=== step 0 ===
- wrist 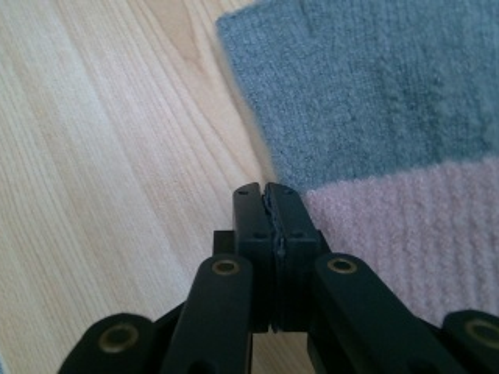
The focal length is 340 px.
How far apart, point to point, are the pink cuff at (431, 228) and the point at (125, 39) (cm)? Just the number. 12.5
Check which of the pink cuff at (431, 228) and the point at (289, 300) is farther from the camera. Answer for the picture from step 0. pink cuff at (431, 228)
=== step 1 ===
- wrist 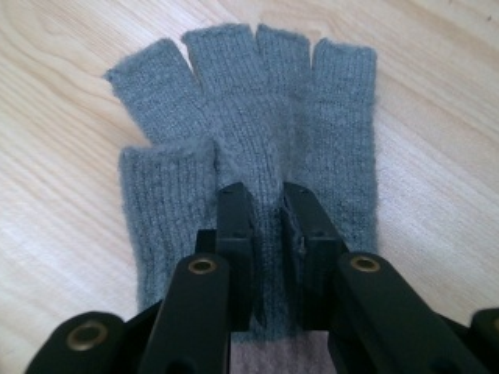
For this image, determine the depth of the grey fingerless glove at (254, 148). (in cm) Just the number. 11.9
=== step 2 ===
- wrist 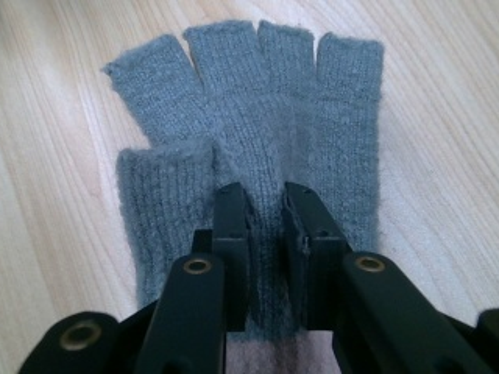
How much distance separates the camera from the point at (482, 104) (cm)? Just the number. 17.2
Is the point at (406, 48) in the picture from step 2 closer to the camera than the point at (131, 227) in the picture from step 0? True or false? false
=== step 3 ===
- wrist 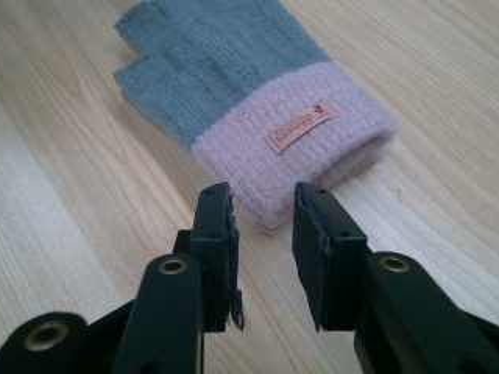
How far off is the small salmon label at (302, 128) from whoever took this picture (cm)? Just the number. 14.2
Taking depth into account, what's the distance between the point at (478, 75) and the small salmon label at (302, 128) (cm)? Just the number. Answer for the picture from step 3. 13.9
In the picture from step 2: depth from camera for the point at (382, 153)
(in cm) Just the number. 16.8
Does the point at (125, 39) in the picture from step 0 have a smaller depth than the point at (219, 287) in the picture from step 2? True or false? false
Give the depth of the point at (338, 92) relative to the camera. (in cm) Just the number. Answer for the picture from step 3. 15.2
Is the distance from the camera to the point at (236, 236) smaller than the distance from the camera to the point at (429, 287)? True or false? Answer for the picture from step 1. true
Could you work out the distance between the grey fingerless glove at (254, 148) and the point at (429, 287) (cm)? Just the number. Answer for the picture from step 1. 8.6
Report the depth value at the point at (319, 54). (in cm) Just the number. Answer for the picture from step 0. 11.5
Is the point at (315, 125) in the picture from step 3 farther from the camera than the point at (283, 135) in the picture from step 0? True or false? true
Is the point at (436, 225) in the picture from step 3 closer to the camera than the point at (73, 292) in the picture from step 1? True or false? false
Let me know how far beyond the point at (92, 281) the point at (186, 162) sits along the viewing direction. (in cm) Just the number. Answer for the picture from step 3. 2.4
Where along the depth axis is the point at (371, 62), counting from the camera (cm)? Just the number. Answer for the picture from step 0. 11.2
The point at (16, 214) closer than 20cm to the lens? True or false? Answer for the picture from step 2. true
